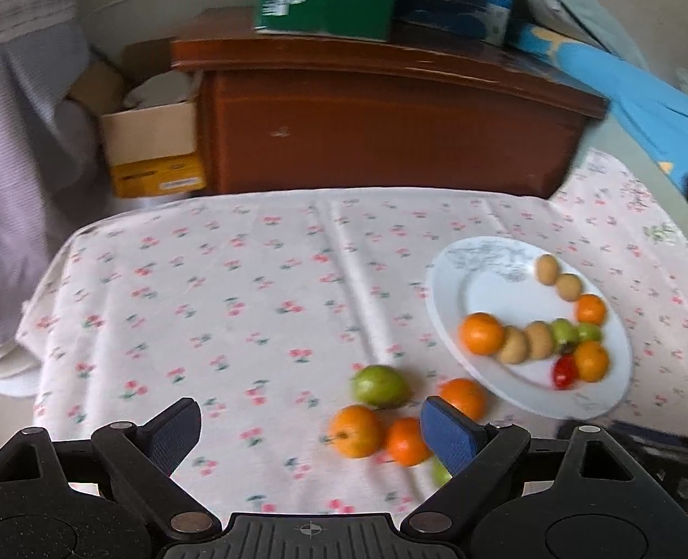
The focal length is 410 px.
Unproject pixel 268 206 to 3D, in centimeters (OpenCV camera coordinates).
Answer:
(-7.4, -7.3, 39.5)

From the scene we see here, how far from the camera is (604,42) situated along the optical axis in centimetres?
41.1

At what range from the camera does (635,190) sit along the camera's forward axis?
37.9 cm

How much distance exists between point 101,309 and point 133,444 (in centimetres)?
23.8

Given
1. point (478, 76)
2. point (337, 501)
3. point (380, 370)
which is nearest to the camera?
point (337, 501)

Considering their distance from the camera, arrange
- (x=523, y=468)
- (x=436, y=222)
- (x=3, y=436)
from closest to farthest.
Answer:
1. (x=523, y=468)
2. (x=436, y=222)
3. (x=3, y=436)

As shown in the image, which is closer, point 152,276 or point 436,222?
point 152,276

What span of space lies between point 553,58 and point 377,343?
1.652 ft

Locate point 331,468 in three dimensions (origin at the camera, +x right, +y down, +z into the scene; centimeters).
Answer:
(-0.6, 10.9, 21.9)

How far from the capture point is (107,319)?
27.0cm

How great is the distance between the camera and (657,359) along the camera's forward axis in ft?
1.041

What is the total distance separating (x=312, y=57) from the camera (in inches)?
12.29

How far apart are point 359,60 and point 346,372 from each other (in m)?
0.261

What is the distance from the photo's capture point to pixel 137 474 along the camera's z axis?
0.227 feet

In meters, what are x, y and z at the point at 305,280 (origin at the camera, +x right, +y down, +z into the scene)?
(-0.031, 0.001, 0.330)

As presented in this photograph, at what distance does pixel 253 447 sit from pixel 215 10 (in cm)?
64.3

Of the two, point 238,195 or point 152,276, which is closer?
point 152,276

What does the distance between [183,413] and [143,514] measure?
2.27 inches

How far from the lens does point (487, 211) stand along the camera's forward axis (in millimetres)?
448

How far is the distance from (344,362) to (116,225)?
0.257m

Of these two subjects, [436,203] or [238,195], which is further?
[436,203]

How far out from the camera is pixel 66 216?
17.27 inches

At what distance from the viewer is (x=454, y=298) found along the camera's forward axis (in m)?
0.326
